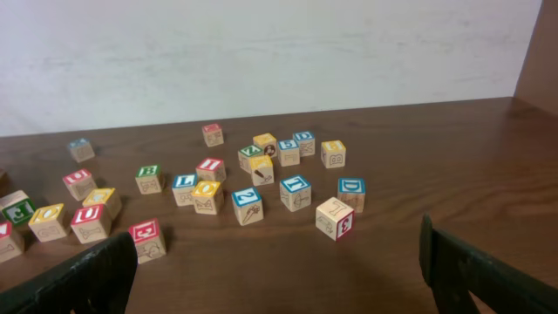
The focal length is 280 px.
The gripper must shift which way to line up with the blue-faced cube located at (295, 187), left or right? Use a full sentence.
With respect to the fingers, the blue-faced cube located at (295, 187) is located on the right.
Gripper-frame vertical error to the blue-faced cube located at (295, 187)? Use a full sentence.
For the arm to point straight at the blue-faced cube located at (295, 187), its up/down shift in the end effector's frame is 10.8 centimetres down.
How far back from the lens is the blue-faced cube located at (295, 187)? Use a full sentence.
The distance between the lens and the blue-faced cube located at (295, 187) is 34.6 centimetres.
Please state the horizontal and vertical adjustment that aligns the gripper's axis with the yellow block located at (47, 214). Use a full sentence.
The alignment correction needed for the yellow block located at (47, 214) in gripper coordinates is 27.2 centimetres left and 12.9 centimetres down.
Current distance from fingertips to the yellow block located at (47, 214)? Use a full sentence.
From the end effector fingertips to the yellow block located at (47, 214) it is 36.1 centimetres.
